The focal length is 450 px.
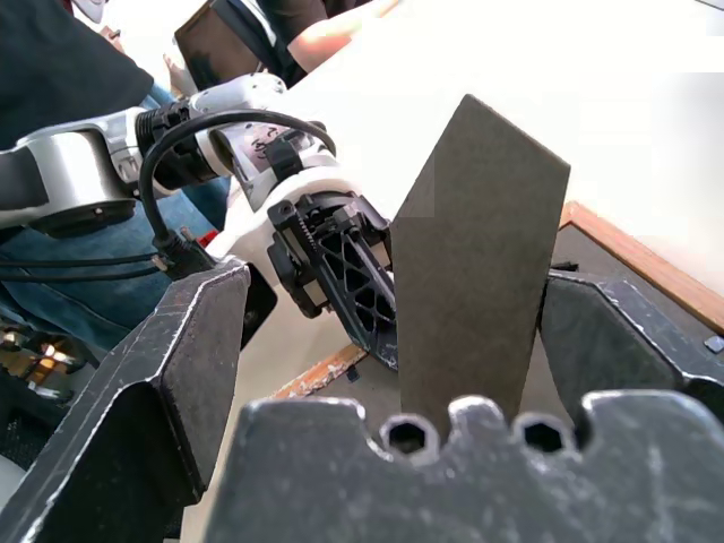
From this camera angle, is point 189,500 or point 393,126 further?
point 393,126

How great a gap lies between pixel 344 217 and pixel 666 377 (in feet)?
0.486

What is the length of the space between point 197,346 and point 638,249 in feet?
0.627

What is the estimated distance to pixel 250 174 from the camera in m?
0.246

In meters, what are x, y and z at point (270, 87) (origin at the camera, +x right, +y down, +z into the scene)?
(-0.055, -0.120, 0.289)

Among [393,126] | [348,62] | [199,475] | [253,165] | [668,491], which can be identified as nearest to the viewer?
[668,491]

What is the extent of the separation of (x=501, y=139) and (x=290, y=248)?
112 millimetres

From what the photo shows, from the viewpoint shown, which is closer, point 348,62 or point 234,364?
point 234,364

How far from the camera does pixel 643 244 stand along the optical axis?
190mm

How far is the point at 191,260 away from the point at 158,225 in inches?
0.78

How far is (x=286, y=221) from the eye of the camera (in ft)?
0.586

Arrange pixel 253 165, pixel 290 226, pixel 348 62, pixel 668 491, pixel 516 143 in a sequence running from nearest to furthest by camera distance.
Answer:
pixel 668 491 → pixel 516 143 → pixel 290 226 → pixel 253 165 → pixel 348 62

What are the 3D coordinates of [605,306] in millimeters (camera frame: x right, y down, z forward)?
(41, 6, 74)

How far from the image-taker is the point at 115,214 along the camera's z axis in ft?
0.989

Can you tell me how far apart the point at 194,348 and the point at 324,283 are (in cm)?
10.8

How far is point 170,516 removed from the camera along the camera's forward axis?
6.4 cm

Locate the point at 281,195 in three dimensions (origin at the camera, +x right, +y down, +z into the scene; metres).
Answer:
(-0.035, -0.036, 0.210)

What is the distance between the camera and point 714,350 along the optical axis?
149mm

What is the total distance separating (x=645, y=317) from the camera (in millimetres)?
69

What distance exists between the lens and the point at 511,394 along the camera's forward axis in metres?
0.106

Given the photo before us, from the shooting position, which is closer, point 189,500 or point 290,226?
point 189,500

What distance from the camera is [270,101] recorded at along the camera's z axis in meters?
0.279

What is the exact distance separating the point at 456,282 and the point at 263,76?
0.254 metres
